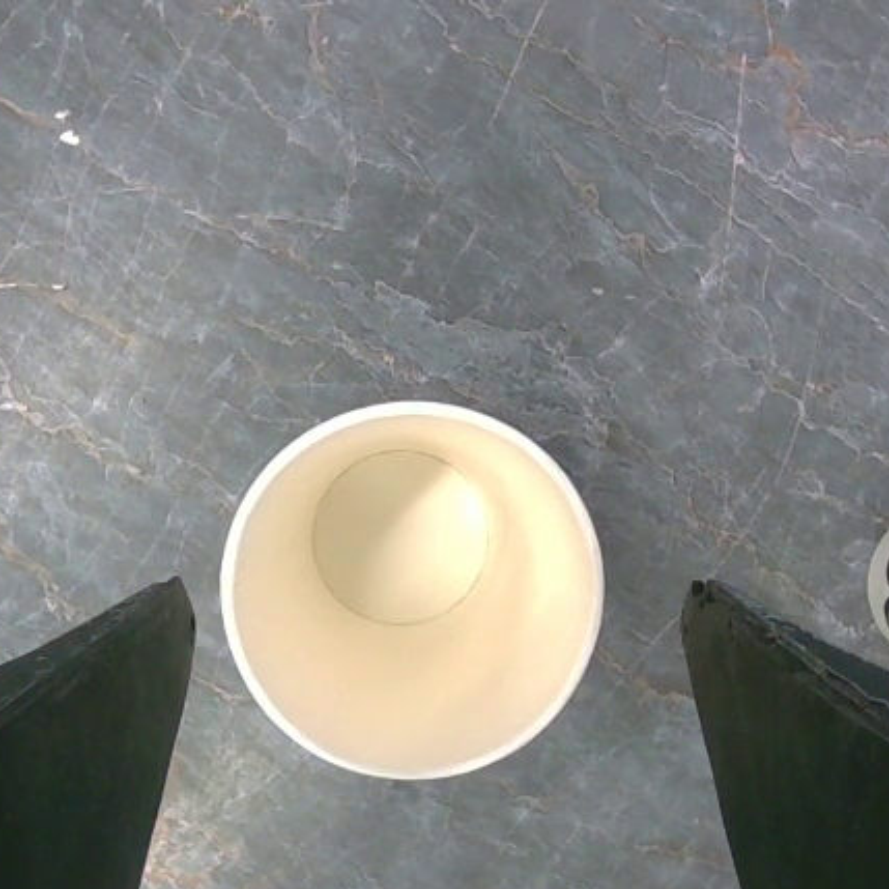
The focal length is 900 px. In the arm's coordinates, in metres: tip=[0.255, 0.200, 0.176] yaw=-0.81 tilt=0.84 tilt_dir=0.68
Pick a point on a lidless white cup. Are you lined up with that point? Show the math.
Lidless white cup: at (409, 581)
Where the gripper would land if lowered straight down: (398, 525)
Error right in the picture: about 0.003 m
Error up in the picture: about -0.020 m
Picture right, in the arm's axes = (cos(yaw), sin(yaw)) = (cos(-0.81), sin(-0.81)) = (0.689, -0.724)
Picture up, in the arm's axes = (-sin(yaw), cos(yaw)) = (0.724, 0.689)
Move = error right * picture right + error up * picture up = 0.003 * (0.689, -0.724) + (-0.020) * (0.724, 0.689) = (-0.012, -0.016) m
Target = tip + move = (0.255, 0.200) + (-0.012, -0.016) = (0.243, 0.184) m
Length of the move = sqrt((-0.012)^2 + (-0.016)^2) = 0.02000 m
Lined up (within 0.02 m)? 0.02000 >= 0.02, so no
